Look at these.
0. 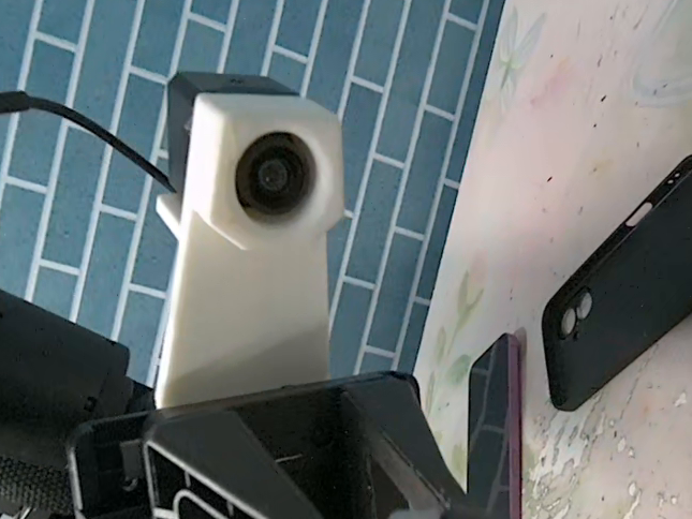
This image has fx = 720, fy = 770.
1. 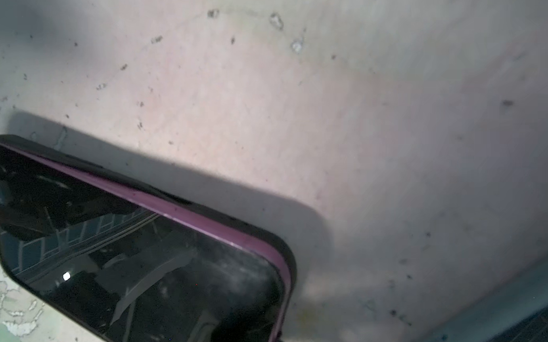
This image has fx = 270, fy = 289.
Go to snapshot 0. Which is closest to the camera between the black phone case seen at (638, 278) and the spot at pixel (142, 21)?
the black phone case seen at (638, 278)
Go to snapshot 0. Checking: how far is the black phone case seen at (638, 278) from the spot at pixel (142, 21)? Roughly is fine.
roughly 55 cm
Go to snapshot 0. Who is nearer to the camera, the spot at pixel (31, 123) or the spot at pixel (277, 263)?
the spot at pixel (277, 263)
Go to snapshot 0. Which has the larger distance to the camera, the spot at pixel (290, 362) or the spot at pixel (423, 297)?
the spot at pixel (423, 297)
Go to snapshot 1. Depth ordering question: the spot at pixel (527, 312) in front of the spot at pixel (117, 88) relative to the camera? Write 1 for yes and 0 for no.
1
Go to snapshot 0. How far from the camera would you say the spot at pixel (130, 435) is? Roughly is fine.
roughly 17 cm
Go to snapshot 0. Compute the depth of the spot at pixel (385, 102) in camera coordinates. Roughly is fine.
roughly 80 cm
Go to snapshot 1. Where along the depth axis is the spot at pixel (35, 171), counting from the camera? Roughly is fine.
roughly 10 cm
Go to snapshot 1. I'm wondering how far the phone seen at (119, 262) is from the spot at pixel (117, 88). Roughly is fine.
roughly 6 cm
